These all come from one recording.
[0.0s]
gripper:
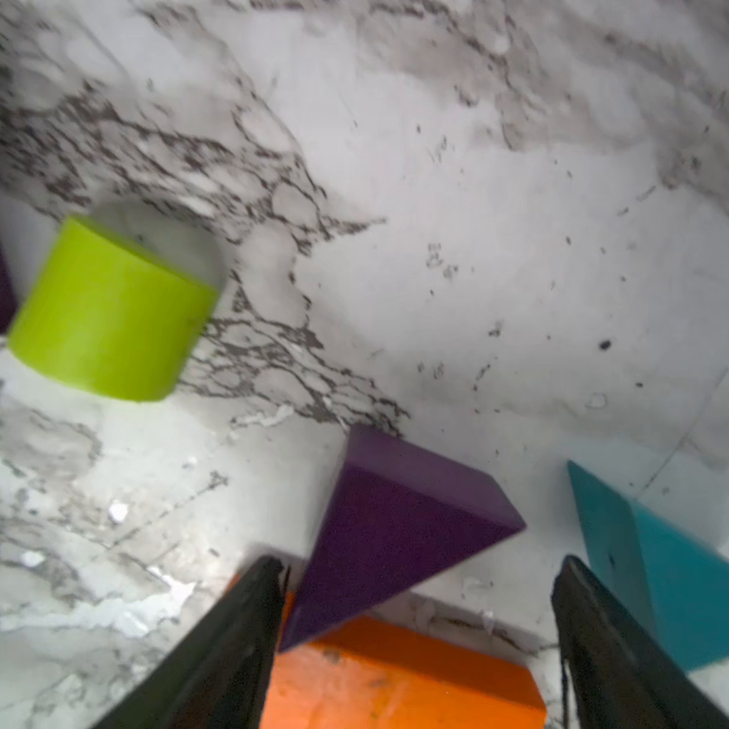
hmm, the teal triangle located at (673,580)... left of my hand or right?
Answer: right
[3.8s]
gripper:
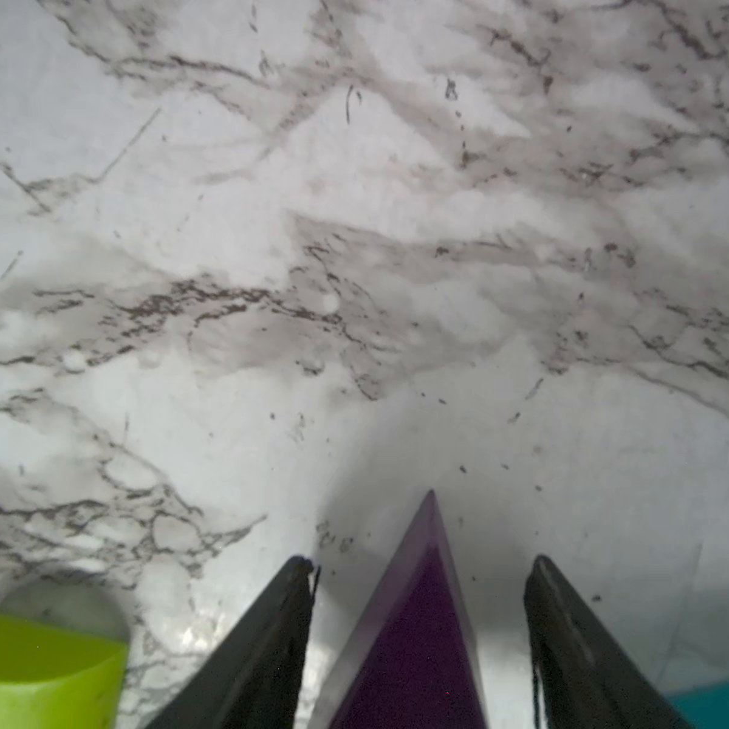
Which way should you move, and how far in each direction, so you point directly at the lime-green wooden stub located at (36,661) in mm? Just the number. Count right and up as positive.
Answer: (-88, -11)
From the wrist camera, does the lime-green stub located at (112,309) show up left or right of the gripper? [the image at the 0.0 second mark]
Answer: left
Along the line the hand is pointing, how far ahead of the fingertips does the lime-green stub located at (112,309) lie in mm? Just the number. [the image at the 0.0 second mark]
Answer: 19
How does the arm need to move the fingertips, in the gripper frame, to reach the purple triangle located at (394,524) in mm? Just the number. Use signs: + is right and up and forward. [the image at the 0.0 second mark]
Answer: (-7, 19, 1)
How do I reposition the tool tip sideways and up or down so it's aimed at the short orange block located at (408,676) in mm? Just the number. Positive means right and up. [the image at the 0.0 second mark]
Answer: (-5, -27)
